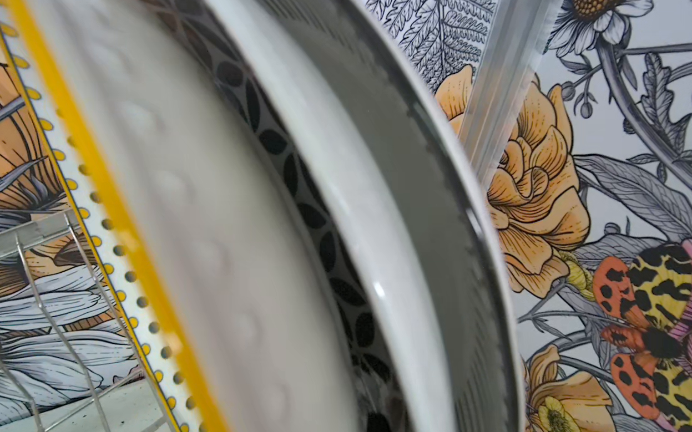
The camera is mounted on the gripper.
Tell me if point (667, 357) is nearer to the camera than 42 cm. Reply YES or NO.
YES
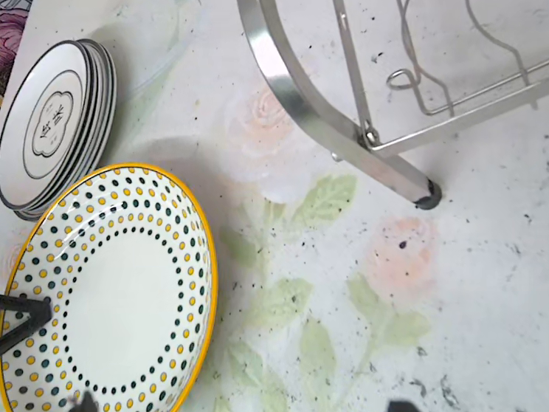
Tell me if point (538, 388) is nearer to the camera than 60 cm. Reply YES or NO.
YES
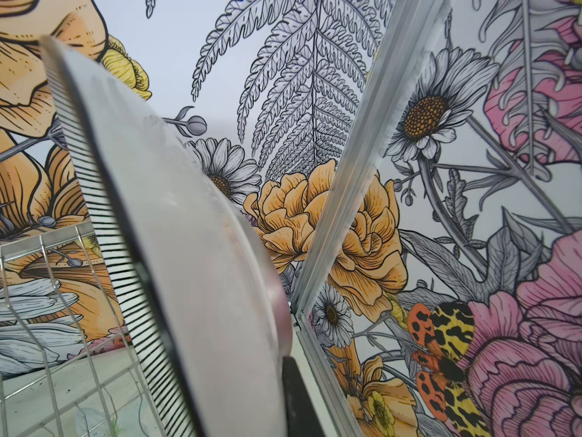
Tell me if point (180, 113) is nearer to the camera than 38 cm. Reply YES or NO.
YES
